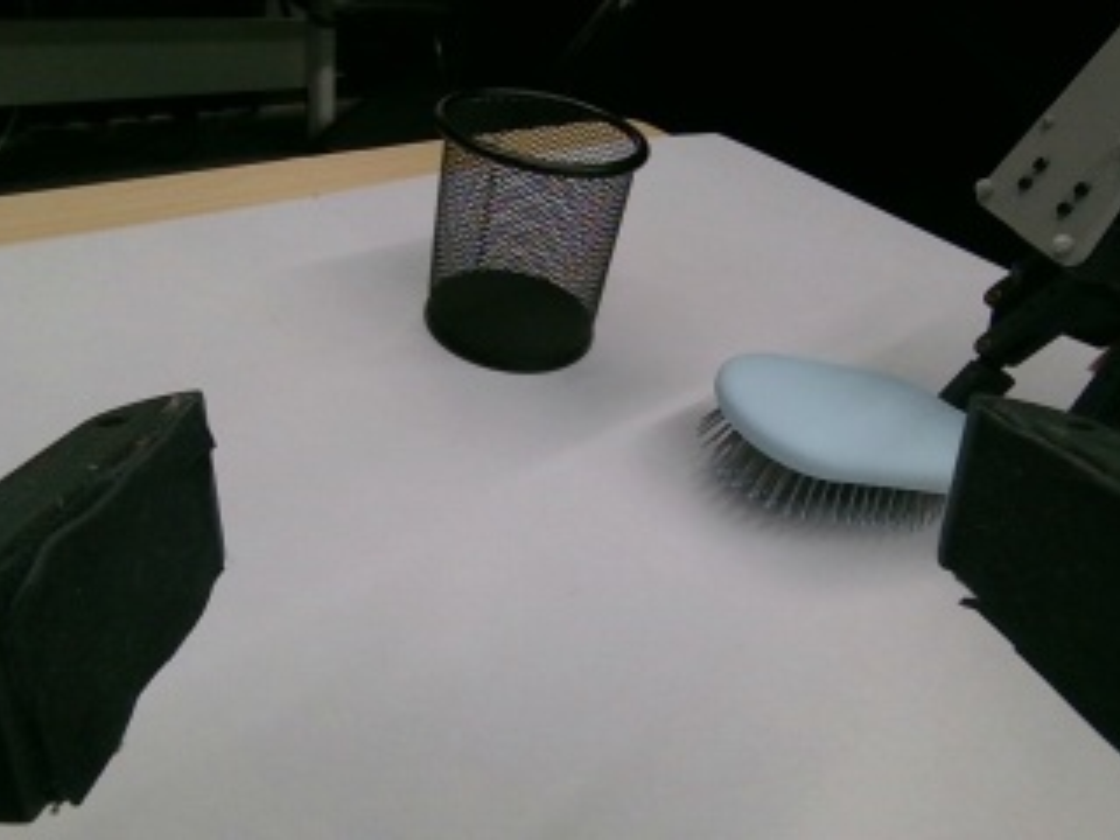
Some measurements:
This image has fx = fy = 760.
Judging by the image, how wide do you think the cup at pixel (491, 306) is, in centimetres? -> Approx. 7.7 centimetres.
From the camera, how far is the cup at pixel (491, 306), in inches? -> Approx. 12.9 inches.
